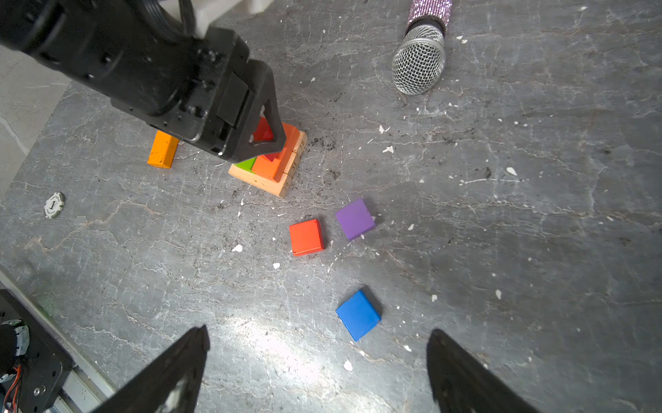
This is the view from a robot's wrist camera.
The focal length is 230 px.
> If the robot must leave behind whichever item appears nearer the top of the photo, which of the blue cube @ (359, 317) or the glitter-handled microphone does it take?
The blue cube
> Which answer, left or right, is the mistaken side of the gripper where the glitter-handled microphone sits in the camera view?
Left
